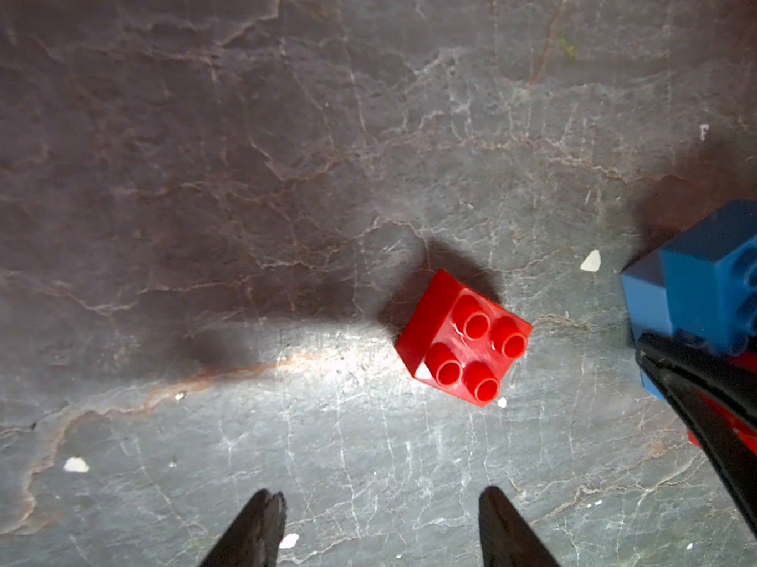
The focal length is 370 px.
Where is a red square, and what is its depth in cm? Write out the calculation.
Pixel: (460, 343)
Edges: (413, 314), (507, 371)
Apparent size = √((507 − 413)² + (371 − 314)²) = 110 px
True size ≈ 3.5 cm
Depth = focal length × true size ÷ apparent size = 370 × 3.5 ÷ 110 = 11.8 cm
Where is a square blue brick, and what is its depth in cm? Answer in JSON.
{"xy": [734, 276], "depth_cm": 11.6}
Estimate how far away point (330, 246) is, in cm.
11.7
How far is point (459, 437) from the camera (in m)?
0.156
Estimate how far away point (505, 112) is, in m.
0.117
